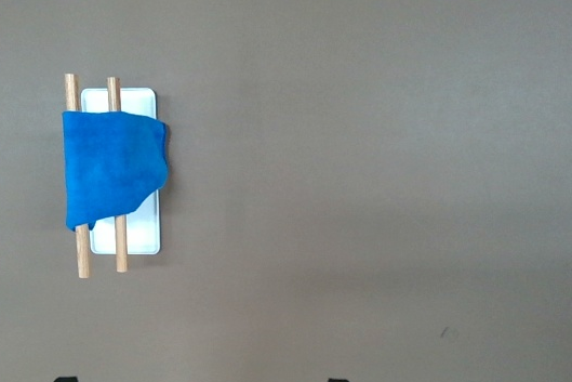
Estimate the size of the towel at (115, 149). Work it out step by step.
Actual size ≈ 12.4 cm
Opposite edges: (114, 111), (117, 215)
Size in pixels = √((117 − 114)² + (215 − 111)²) = 104 px
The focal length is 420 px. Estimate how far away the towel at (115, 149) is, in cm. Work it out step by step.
Depth = focal length × actual size / size in pixels = 420 × 12.4 / 104 = 50.1 cm
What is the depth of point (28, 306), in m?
0.670
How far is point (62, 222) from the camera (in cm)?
64.1
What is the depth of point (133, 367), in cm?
68.5
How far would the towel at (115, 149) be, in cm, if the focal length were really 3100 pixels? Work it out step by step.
Depth = focal length × actual size / size in pixels = 3100 × 12.4 / 104 = 369.6 cm
